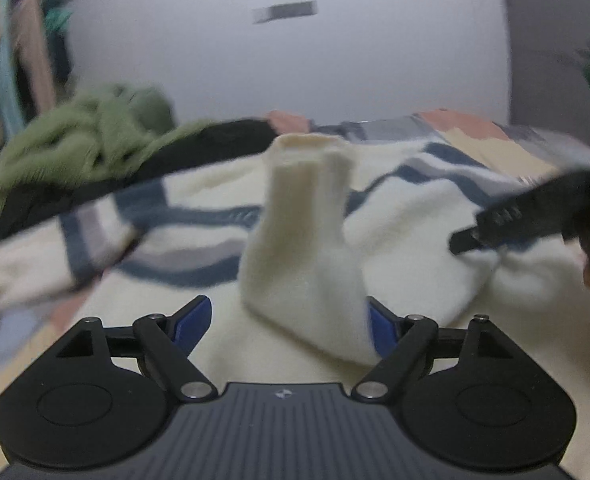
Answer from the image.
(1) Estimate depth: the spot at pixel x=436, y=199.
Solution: Around 10.9 inches.
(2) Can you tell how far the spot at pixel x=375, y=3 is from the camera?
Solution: Roughly 50.0 inches.
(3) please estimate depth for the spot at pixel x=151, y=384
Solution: The camera is 2.3 inches from the spot at pixel x=151, y=384.
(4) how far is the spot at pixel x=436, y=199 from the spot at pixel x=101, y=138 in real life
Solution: Looks like 24.2 inches.
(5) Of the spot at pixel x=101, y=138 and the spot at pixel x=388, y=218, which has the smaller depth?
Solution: The spot at pixel x=388, y=218, it seems.
